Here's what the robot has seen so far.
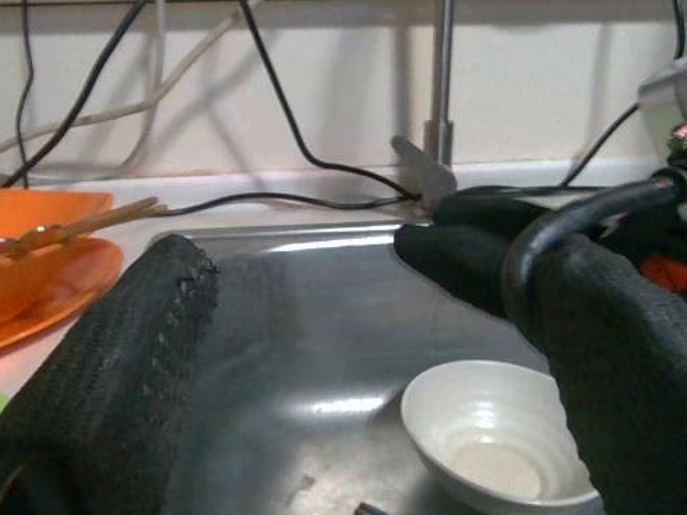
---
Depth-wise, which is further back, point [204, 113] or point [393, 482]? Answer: point [204, 113]
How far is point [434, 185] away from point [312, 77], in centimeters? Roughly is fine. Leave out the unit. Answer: 17
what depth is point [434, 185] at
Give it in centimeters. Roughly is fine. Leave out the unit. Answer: 50
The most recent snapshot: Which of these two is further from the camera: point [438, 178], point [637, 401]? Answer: point [438, 178]
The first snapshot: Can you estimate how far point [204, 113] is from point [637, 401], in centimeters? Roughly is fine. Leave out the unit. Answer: 53
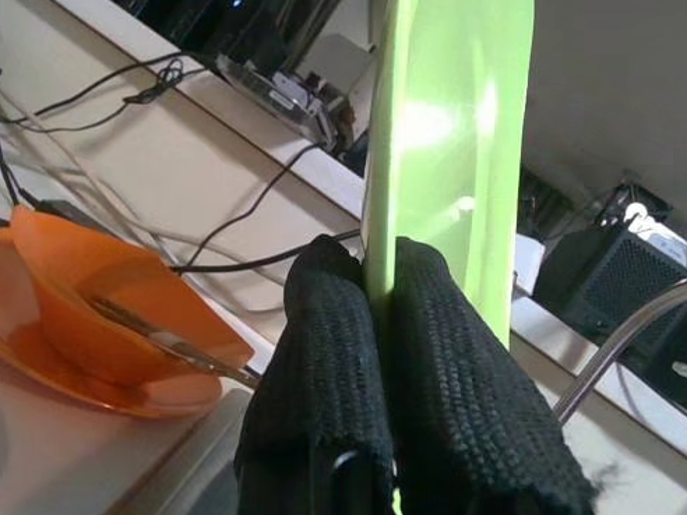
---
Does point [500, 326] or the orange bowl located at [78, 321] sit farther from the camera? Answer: orange bowl located at [78, 321]
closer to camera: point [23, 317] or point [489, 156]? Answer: point [489, 156]
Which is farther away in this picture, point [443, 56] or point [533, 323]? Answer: point [533, 323]
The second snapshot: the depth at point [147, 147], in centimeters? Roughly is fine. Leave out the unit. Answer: 63
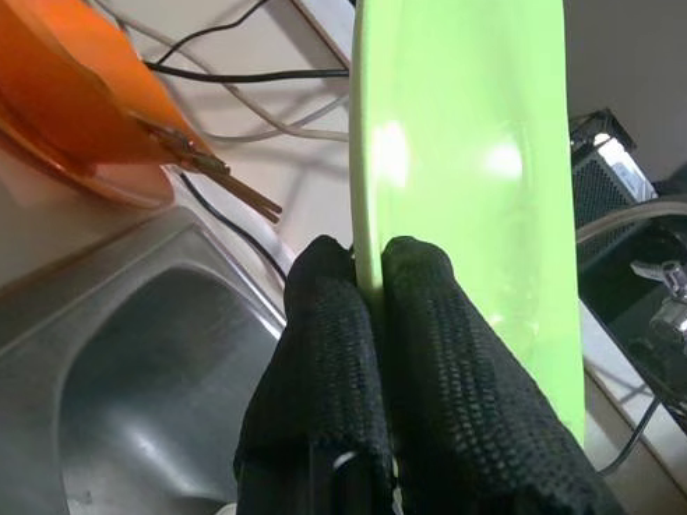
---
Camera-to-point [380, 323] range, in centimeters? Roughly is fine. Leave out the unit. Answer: 8
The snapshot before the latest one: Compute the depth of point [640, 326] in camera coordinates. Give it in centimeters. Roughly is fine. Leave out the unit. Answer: 52
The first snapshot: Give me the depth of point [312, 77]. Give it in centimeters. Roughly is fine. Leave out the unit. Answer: 55
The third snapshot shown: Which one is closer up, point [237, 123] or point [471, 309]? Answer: point [471, 309]
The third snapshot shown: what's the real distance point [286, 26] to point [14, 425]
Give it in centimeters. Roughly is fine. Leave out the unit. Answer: 47
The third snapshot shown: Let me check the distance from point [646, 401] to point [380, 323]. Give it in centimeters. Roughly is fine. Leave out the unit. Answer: 63
